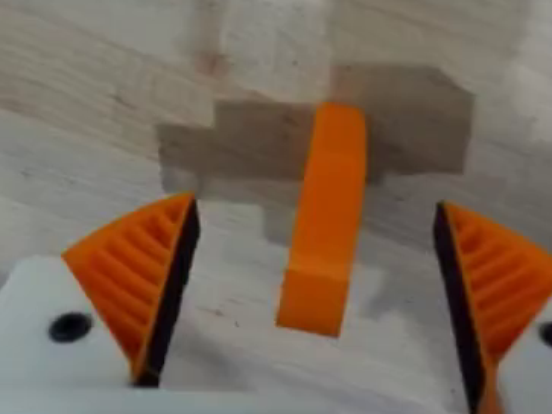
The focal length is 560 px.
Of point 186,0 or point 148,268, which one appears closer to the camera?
point 148,268

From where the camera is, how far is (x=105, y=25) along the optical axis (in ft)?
0.71

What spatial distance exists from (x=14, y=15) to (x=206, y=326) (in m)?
0.17

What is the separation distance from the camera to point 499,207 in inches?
9.23

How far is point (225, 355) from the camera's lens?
29.8 cm

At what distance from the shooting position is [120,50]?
22.0 centimetres

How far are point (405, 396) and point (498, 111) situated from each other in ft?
0.54

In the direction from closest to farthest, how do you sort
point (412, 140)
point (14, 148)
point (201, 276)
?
point (412, 140) → point (14, 148) → point (201, 276)

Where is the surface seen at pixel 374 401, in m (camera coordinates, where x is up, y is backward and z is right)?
(-0.105, -0.303, 0.053)

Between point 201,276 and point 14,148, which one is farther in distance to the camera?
point 201,276

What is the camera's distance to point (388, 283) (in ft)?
0.86

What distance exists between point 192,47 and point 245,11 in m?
0.03

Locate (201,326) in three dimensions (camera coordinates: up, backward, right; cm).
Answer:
(-6.1, -29.0, -3.8)

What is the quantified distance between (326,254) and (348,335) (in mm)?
128

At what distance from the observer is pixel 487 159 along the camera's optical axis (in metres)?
0.22

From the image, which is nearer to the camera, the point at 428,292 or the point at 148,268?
the point at 148,268

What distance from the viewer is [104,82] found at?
22.8cm

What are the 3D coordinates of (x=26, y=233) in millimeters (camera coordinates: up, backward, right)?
(-13, -273, -120)

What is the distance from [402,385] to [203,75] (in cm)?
19.0

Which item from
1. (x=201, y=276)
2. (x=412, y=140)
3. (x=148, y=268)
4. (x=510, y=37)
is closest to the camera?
(x=148, y=268)

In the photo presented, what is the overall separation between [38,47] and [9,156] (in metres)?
0.06

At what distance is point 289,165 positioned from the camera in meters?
0.24

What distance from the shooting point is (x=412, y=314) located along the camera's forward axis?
27.0 centimetres
